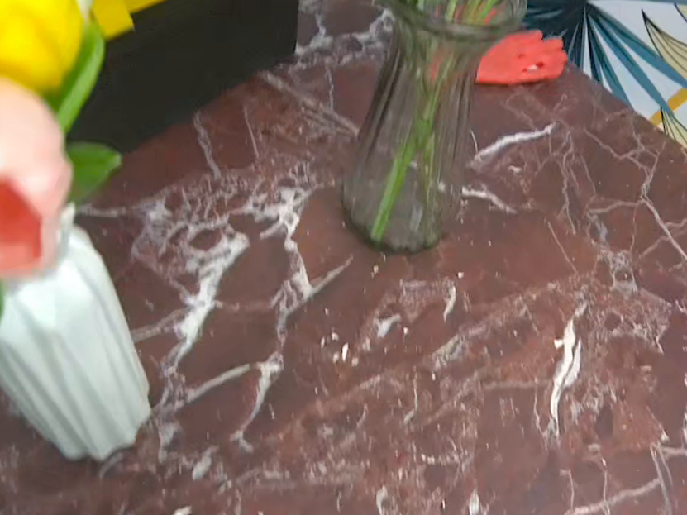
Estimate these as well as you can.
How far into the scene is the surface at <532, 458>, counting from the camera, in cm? 39.6 cm
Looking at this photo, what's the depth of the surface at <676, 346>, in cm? 45.9 cm
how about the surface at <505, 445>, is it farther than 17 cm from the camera yes
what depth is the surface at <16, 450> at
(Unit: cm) 38.3 cm
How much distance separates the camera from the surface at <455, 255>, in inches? 19.6 in
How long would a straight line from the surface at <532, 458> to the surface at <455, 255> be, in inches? 7.0 in
